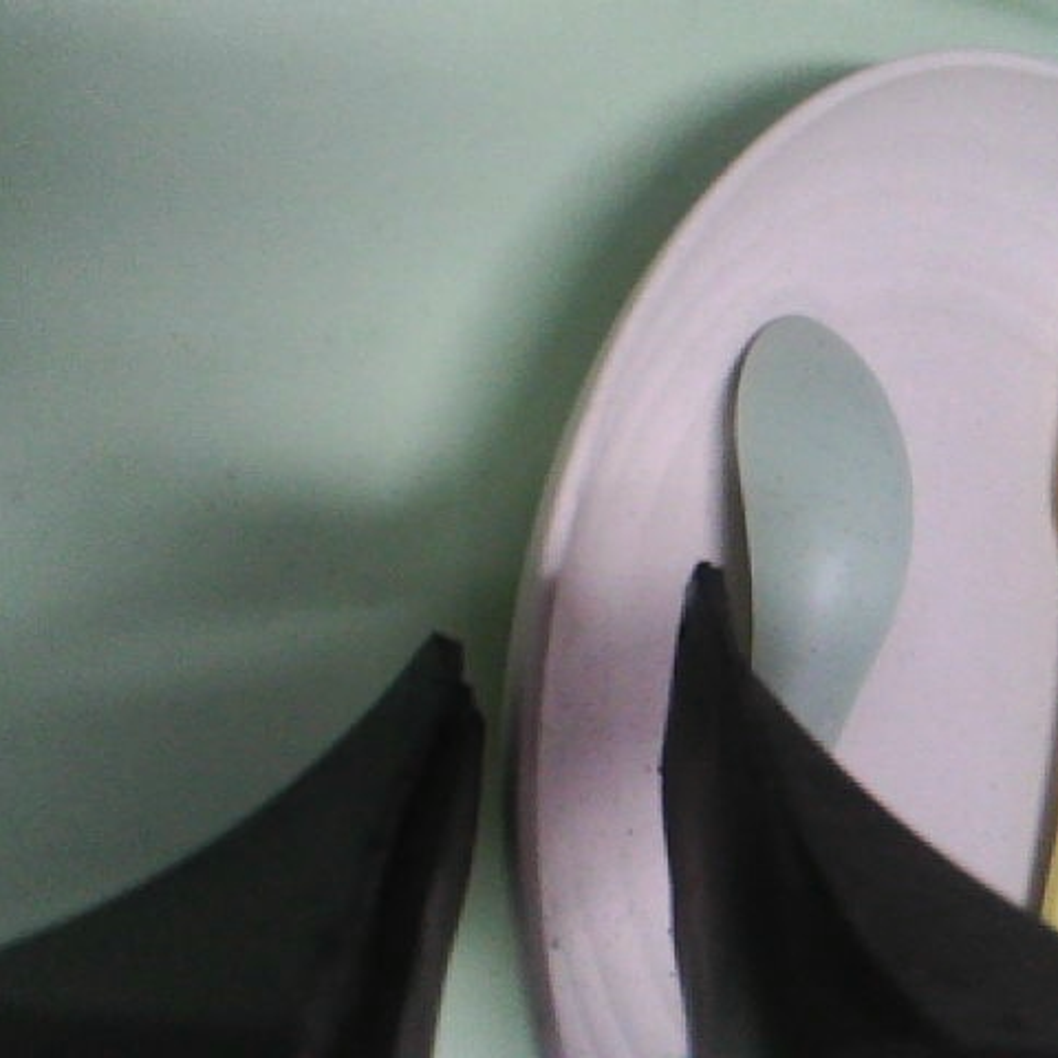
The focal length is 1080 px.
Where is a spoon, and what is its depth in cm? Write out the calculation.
Position in the image: (821, 450)
Opposite edges: (812, 321), (842, 725)
Apparent span = √((842 - 812)² + (725 - 321)²) = 405 px
Physical span ≈ 6.6 cm
Distance = focal length × physical span / apparent span = 1080 × 6.6 / 405 = 17.6 cm
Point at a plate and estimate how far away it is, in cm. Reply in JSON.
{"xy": [977, 214], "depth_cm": 20.4}
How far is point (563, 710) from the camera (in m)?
0.147
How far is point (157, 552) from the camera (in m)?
0.127
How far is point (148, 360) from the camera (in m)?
0.128
